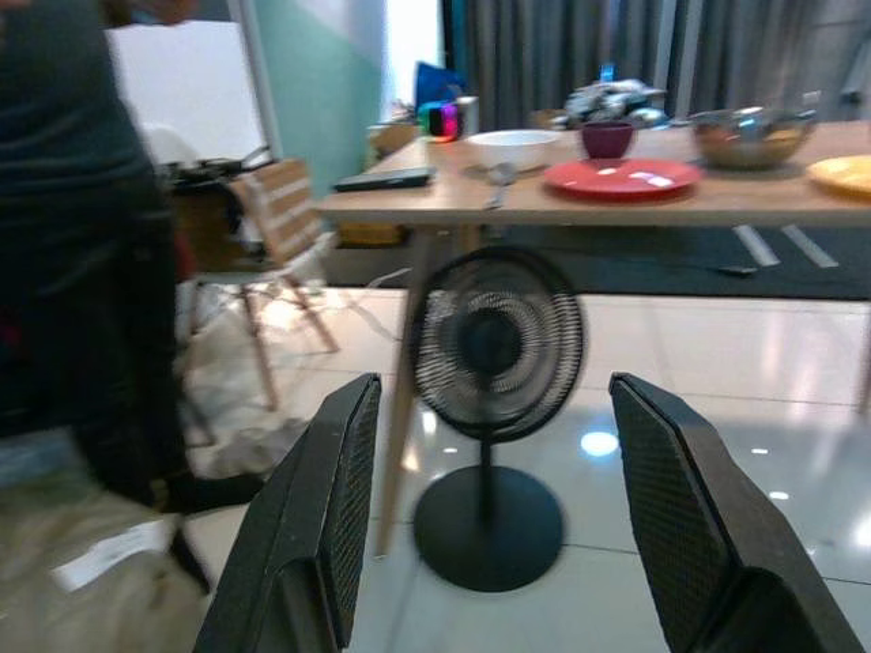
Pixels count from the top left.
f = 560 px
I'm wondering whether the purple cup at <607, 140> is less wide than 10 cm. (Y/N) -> Y.
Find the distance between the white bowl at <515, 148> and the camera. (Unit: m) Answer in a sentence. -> From the viewpoint of this photo, the white bowl at <515, 148> is 0.834 m away.
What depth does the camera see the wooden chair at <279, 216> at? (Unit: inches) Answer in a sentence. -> The wooden chair at <279, 216> is at a depth of 53.7 in.
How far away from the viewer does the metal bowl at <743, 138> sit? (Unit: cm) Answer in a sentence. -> The metal bowl at <743, 138> has a depth from the camera of 77.7 cm.
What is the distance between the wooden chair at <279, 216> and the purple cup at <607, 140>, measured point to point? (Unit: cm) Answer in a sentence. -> From the wooden chair at <279, 216> to the purple cup at <607, 140> it is 83.7 cm.
